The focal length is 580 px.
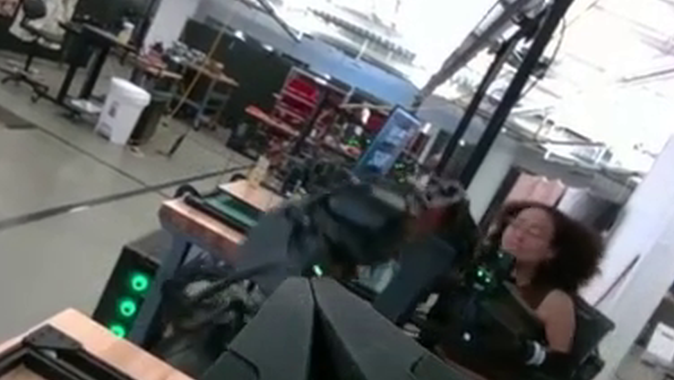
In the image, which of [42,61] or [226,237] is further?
[42,61]

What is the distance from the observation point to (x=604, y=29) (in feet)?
15.944

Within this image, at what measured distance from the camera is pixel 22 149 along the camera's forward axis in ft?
12.904

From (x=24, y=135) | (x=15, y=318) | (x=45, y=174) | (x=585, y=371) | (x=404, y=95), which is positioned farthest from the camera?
(x=404, y=95)

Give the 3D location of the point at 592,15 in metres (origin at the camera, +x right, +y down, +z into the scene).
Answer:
(1.953, -1.351, 4.798)

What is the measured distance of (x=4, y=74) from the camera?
214.81 inches

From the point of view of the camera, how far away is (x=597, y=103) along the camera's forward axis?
5.157 meters

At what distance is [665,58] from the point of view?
4.756m

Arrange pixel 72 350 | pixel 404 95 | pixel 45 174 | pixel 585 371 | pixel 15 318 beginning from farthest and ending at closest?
1. pixel 404 95
2. pixel 45 174
3. pixel 15 318
4. pixel 585 371
5. pixel 72 350

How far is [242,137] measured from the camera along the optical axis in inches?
216.41

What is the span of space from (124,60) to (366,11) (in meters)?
2.350

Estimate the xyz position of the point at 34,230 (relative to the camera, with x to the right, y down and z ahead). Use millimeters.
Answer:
(-1612, 214, 2911)

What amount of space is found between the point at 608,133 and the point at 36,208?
4.513m

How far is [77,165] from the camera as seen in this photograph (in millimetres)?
4201

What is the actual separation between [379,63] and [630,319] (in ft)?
9.935

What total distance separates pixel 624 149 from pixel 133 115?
4.305 meters

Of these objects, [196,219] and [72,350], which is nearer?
[72,350]

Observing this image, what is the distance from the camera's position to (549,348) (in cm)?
157.3

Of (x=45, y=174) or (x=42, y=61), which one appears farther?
(x=42, y=61)

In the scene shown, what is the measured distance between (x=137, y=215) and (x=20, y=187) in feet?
2.615

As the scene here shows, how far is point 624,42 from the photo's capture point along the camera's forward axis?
16.007 feet

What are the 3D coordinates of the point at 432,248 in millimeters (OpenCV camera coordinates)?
(113, 71, 722)

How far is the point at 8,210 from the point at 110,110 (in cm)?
242.6
